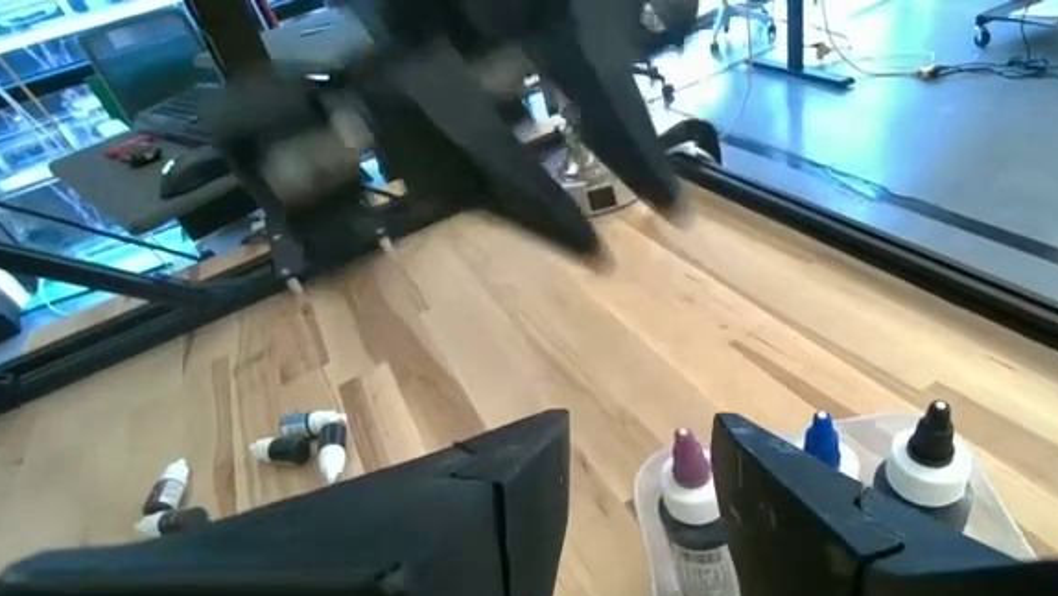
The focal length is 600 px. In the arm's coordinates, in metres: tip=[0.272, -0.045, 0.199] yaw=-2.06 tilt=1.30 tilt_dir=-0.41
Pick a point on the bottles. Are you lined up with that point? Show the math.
Bottles: at (701, 541)
Going straight down, the gripper lands: below the image
Gap right in the image: about -0.002 m
Gap up in the image: about 0.068 m
Image right, in the arm's axes = (cos(yaw), sin(yaw)) = (cos(-2.06), sin(-2.06)) = (-0.470, -0.883)
Image up, in the arm's axes = (-sin(yaw), cos(yaw)) = (0.883, -0.470)
Move = gap right * image right + gap up * image up = -0.002 * (-0.470, -0.883) + 0.068 * (0.883, -0.470) = (0.061, -0.030) m
New position = tip + move = (0.272, -0.045) + (0.061, -0.030) = (0.333, -0.075) m
Length of the move = sqrt(0.061^2 + (-0.030)^2) = 0.068 m
Lined up (within 0.02 m)? 0.068 >= 0.02, so no
